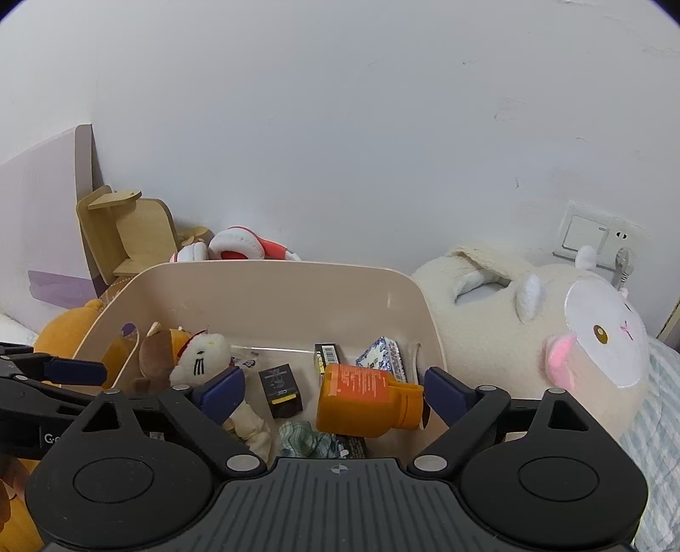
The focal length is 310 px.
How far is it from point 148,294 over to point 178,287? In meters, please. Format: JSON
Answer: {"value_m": 0.036}
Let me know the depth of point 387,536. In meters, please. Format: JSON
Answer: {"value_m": 0.039}
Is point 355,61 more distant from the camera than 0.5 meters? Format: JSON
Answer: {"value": false}
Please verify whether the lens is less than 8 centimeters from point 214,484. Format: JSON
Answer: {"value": true}
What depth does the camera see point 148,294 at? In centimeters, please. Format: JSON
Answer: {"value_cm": 30.0}
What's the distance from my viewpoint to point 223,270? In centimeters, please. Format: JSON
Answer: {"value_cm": 30.6}
